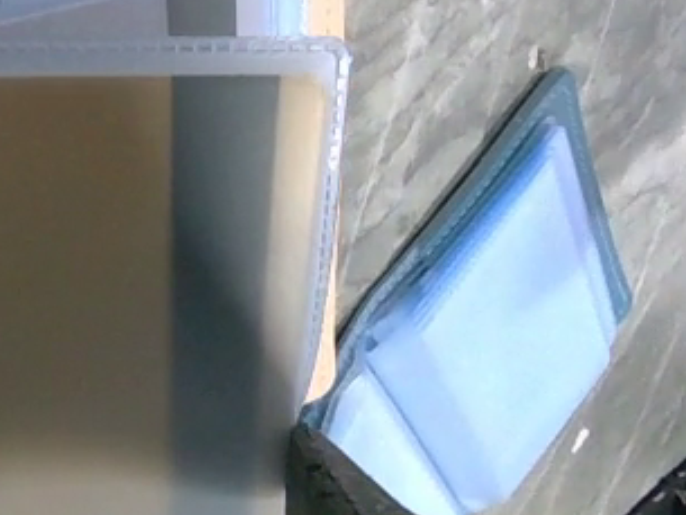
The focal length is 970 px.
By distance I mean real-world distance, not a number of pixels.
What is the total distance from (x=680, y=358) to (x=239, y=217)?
307 mm

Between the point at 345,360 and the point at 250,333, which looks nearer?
the point at 250,333

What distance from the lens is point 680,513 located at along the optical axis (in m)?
0.464

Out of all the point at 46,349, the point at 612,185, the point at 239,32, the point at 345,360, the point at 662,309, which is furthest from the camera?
the point at 662,309

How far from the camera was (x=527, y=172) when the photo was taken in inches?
9.01

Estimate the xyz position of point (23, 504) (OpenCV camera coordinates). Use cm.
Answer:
(-4.8, 3.7, 13.9)

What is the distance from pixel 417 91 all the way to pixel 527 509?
185 millimetres

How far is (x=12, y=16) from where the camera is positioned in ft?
0.419

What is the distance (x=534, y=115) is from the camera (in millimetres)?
231

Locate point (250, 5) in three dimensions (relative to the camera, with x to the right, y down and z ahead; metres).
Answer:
(-0.015, -0.039, 0.155)

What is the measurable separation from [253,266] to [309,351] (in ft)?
0.060

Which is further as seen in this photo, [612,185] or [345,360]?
[612,185]

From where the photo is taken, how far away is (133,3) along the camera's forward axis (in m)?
0.140

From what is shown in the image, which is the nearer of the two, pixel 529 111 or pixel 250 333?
pixel 250 333

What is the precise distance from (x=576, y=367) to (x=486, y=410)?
0.043m

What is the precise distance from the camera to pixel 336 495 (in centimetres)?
11.1

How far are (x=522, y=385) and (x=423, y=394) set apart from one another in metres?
0.043

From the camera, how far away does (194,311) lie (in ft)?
0.424

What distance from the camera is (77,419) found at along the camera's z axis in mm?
134

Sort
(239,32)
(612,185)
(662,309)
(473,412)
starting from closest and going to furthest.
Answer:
(239,32)
(473,412)
(612,185)
(662,309)

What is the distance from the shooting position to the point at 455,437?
25.2cm

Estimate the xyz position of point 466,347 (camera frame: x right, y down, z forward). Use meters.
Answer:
(0.028, 0.022, 0.237)

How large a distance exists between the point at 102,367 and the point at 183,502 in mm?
29
